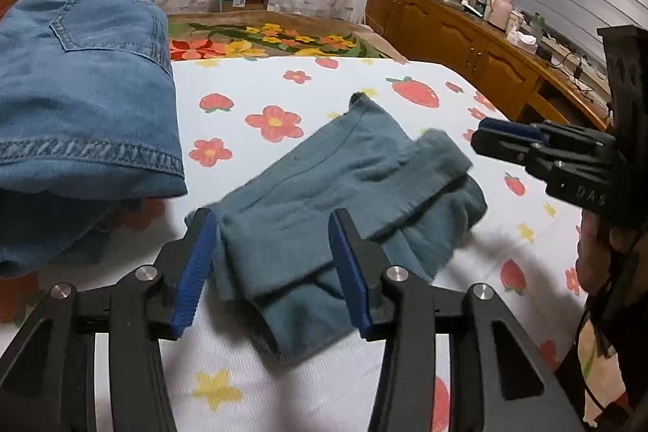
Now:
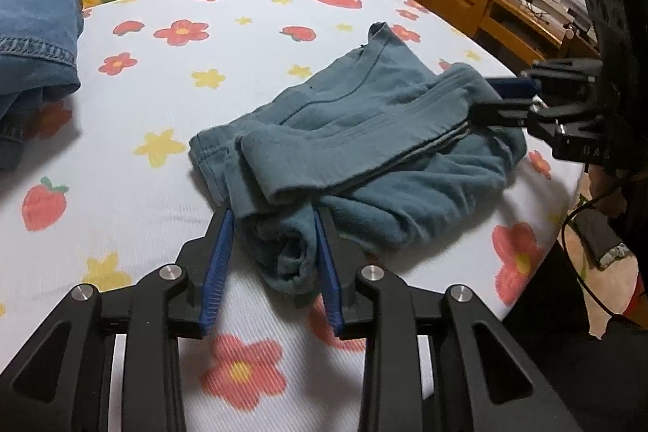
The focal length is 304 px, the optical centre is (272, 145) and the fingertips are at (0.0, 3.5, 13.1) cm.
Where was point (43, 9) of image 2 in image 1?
[148, 105]
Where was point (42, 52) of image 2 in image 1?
[153, 163]
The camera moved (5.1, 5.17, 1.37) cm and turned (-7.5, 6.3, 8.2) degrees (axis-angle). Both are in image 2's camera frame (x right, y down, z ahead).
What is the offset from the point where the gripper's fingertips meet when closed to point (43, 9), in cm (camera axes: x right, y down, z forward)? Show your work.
In image 1: (148, 105)
Lens distortion: too large to triangulate
Estimated depth ≈ 13.1 cm
Right of the camera ≈ -14.0 cm
Down from the camera ≈ -8.3 cm
Offset = (right, down, depth) − fingertips = (-14.0, -8.3, 13.1) − (0.0, 3.5, 13.1) = (-14.0, -11.8, 0.0) cm
Between the fingers? no
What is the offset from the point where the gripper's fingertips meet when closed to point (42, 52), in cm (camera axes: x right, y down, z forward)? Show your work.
In image 1: (153, 163)
Lens distortion: too large to triangulate
Estimated depth ≈ 12.6 cm
Right of the camera ≈ -12.7 cm
Down from the camera ≈ -5.1 cm
Offset = (right, down, depth) − fingertips = (-12.7, -5.1, 12.6) − (0.0, 3.5, 13.1) = (-12.7, -8.6, -0.5) cm
Between the fingers? no
